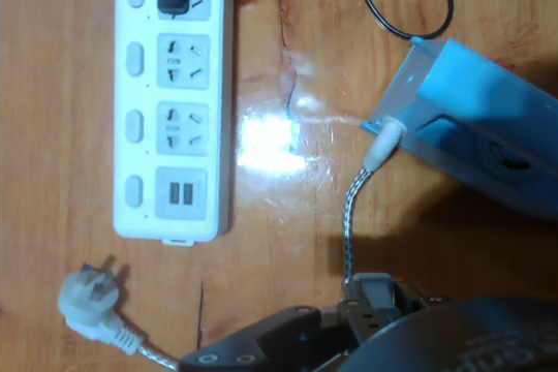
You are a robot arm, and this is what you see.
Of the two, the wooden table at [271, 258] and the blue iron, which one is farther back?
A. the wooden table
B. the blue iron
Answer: A.
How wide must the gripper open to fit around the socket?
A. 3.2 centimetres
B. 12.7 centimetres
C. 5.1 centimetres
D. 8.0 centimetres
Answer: A.
